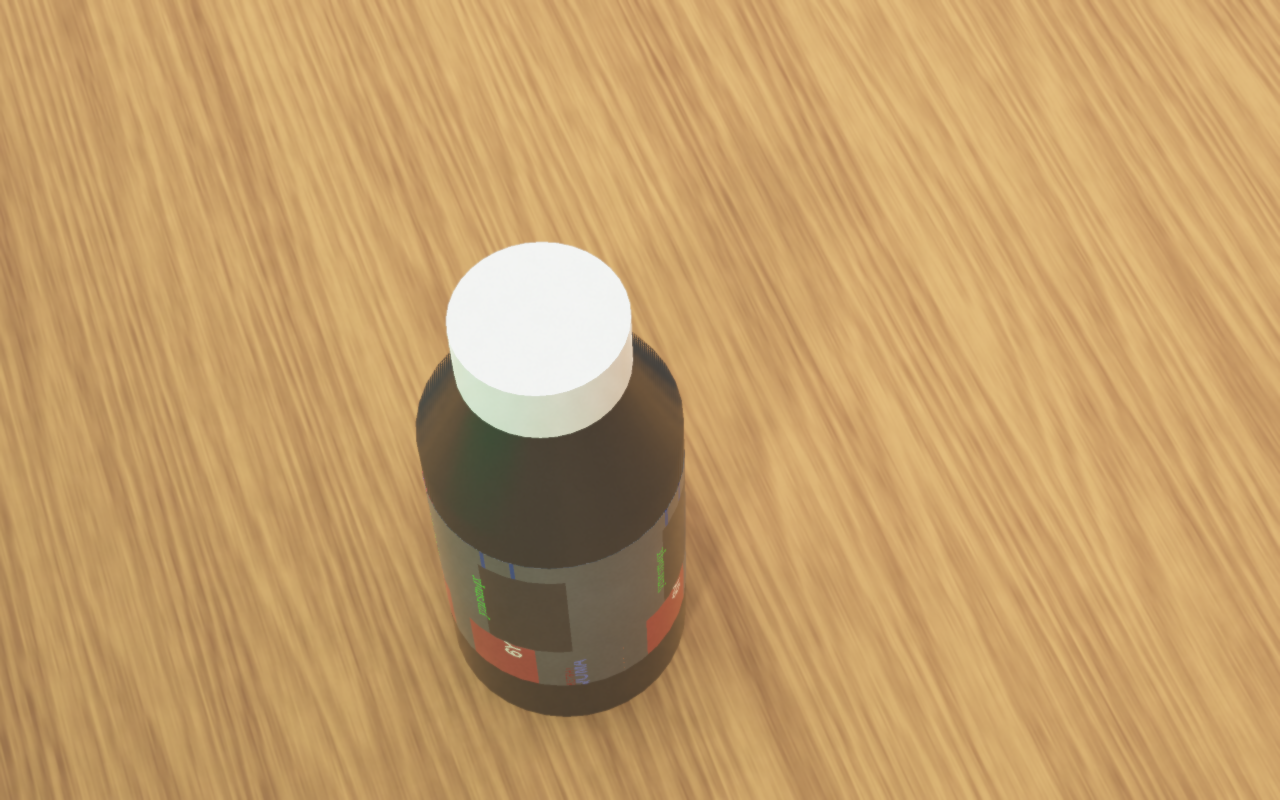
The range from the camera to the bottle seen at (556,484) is 38 cm.
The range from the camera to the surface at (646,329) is 49 cm.
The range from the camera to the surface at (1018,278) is 50 cm.
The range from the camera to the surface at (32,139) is 52 cm.
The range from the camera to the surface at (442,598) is 46 cm.
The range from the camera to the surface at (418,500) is 47 cm.
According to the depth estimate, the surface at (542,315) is 37 cm from the camera.
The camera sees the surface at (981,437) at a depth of 48 cm.
